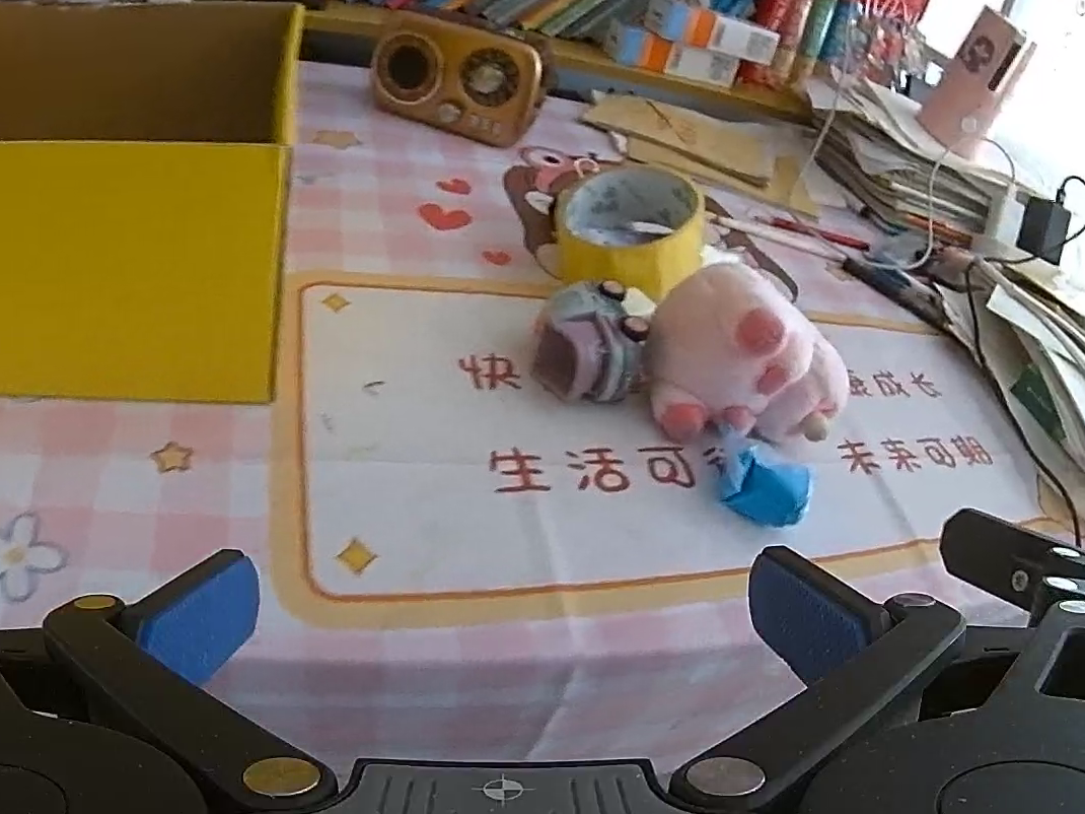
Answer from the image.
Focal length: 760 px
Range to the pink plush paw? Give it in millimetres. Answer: ~324 mm
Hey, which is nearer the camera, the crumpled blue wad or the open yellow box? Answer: The open yellow box
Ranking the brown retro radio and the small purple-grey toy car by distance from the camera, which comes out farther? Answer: The brown retro radio
